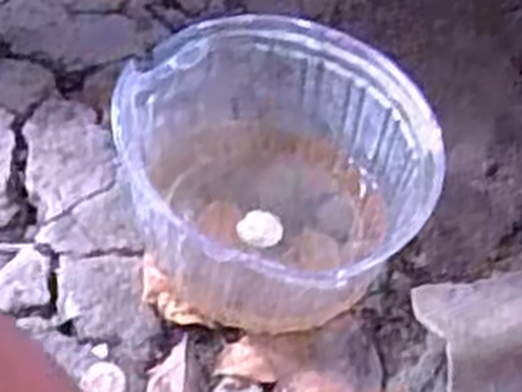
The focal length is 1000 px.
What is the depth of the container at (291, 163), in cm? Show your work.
Opposite edges: (118, 173), (445, 173)
Physical span ≈ 19.5 cm
Span in pixels = 445 − 118 = 327 px
Depth = focal length × physical span / span in pixels = 1000 × 19.5 / 327 = 59.6 cm
